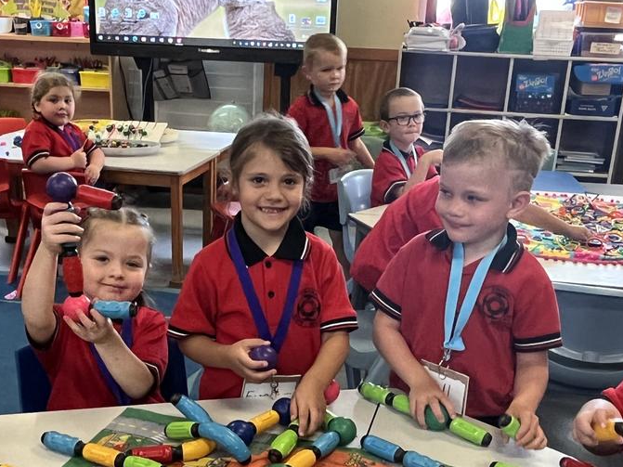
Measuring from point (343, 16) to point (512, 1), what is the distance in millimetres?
1221

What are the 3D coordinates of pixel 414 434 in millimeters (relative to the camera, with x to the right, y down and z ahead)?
(197, 385, 1440)

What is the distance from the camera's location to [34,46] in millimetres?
6054

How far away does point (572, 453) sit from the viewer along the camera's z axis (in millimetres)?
2752

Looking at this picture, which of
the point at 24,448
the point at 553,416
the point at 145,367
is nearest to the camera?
the point at 24,448

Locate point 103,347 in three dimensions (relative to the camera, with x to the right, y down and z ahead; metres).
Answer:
(-0.42, 0.23, 1.48)

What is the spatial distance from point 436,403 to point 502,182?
50cm

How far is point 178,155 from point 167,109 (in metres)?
2.05

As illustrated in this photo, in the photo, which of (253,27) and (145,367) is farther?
(253,27)

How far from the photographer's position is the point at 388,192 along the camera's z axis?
10.9ft

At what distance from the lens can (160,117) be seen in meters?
6.03

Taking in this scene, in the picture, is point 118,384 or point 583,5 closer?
point 118,384

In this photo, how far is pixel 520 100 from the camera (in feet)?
17.8

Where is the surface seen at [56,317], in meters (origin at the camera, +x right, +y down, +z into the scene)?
(-0.57, 0.19, 1.64)

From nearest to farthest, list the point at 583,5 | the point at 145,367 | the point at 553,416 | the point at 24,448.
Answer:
the point at 24,448
the point at 145,367
the point at 553,416
the point at 583,5

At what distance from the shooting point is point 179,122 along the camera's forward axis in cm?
604

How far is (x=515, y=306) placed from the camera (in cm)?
166

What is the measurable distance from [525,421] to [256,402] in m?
0.52

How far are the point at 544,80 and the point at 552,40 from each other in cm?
28

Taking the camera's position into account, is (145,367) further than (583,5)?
No

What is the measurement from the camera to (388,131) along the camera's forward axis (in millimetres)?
3347

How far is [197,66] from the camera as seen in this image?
5882 mm

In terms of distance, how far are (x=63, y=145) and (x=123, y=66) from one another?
2536 millimetres
